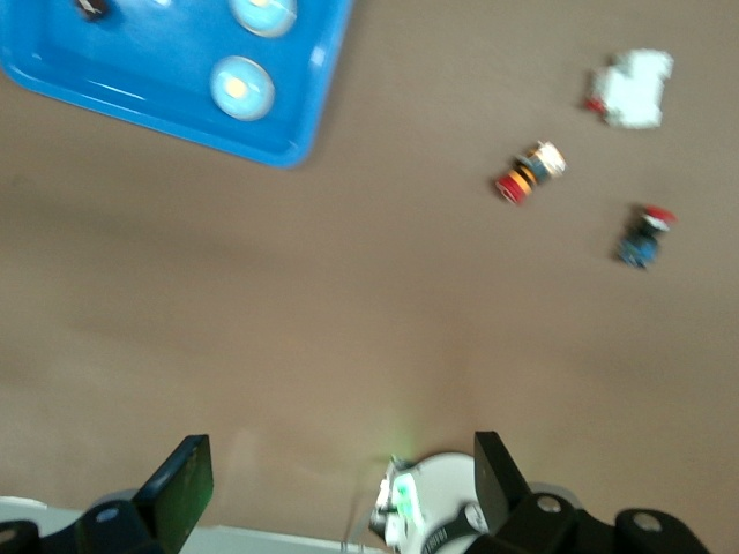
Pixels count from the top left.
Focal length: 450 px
Along the approach direction, how far is the bell at x=241, y=89 past the fingertips (centimeters)? Format: JSON
Answer:
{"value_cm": 33.6}
Distance and direction, both horizontal and vertical, from the gripper's aim to the tray at x=311, y=130 (centimeters)? Format: JSON Count right and down as positive.
Answer:
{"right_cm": -5.5, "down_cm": -18.6}
how much to move the arm left or right and up or down so it lines up with the bell at x=241, y=89
Report lengths in centimeters. Format: JSON Use signs: + is right and down.
Answer:
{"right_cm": -12.4, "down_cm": -22.3}
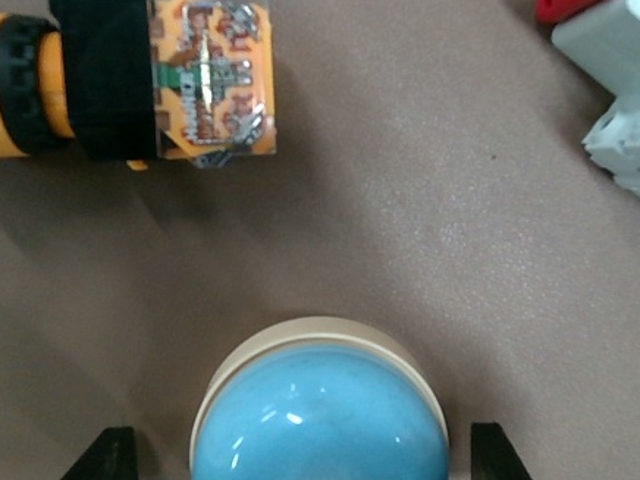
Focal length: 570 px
Distance and direction, both horizontal and vertical, from the gripper's aim to the red-and-orange push button at x=75, y=72 (centimeters)? Format: JSON Positive means right and down.
Answer:
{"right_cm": -4.0, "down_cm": -9.5}
